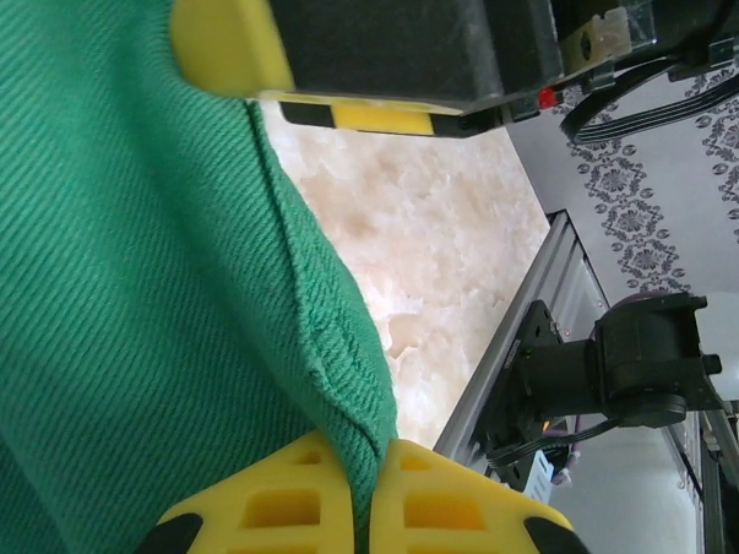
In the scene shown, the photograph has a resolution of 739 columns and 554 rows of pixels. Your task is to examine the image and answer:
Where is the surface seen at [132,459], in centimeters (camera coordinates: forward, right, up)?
(8.5, -4.3, -3.3)

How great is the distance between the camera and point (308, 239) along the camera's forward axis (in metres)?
0.084

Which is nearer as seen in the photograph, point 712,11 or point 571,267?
point 712,11

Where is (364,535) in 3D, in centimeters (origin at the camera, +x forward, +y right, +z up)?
(6.7, -0.1, -3.7)

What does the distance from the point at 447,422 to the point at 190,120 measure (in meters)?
0.305

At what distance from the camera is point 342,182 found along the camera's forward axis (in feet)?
1.067

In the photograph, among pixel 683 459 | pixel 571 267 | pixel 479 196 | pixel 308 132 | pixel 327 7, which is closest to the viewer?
pixel 327 7

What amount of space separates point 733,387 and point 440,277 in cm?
20.6

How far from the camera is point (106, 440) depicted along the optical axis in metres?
0.084

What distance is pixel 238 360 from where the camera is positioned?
0.091 metres

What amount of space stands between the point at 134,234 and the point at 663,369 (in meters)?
0.354

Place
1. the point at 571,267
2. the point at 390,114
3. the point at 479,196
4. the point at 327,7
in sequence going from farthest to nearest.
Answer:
the point at 571,267, the point at 479,196, the point at 390,114, the point at 327,7

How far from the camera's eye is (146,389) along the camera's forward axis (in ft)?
0.284

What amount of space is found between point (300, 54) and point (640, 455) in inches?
29.09

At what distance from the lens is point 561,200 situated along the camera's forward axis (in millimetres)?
666

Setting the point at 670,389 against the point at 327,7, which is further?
the point at 670,389

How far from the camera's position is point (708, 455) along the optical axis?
1.001m

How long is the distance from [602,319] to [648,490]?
15.72 inches

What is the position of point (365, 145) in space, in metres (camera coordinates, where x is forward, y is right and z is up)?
(0.357, -0.003, 0.097)

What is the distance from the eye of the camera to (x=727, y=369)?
311 millimetres

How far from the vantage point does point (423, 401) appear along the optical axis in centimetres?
33.1

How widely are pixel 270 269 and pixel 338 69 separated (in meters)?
0.035

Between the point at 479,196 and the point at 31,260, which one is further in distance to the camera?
the point at 479,196
